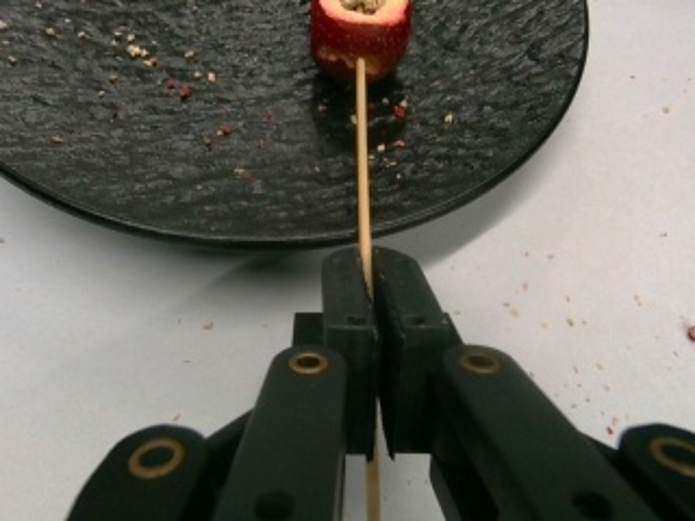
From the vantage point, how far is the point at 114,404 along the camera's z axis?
107 millimetres

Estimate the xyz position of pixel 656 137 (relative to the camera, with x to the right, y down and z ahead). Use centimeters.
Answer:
(10.5, -4.2, 16.7)

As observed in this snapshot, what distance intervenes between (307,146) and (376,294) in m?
0.06

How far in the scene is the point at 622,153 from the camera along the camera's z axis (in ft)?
0.53

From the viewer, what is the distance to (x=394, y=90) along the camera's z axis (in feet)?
0.48

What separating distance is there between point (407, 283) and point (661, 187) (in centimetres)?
11.6

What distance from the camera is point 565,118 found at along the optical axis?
16.5cm

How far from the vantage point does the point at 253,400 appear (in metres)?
0.11

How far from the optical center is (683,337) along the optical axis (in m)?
0.14

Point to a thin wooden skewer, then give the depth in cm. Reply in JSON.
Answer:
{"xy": [361, 163], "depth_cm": 12.0}

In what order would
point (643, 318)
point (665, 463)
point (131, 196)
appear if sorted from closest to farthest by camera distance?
point (665, 463), point (131, 196), point (643, 318)

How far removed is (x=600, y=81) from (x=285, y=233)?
0.14 meters

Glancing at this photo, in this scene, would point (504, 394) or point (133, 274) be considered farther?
point (133, 274)

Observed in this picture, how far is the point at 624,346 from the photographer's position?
132mm

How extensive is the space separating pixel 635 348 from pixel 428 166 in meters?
0.07

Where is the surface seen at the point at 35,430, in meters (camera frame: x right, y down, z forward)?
(-0.072, 0.039, 0.102)

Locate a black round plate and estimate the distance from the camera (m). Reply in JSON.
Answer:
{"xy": [124, 140], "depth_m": 0.120}

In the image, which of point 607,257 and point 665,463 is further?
point 607,257

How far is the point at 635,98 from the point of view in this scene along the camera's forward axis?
17.3cm
